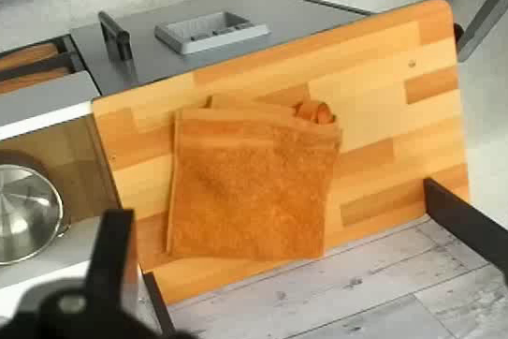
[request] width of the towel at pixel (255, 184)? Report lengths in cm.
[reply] Close to 17.3 centimetres.
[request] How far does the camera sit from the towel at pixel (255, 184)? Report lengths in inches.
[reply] 28.7 inches from the camera.
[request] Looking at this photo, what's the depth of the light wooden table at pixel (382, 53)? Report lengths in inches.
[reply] It's 28.8 inches away.
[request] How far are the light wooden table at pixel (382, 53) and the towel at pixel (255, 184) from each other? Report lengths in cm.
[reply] It comes to 19.4 centimetres.
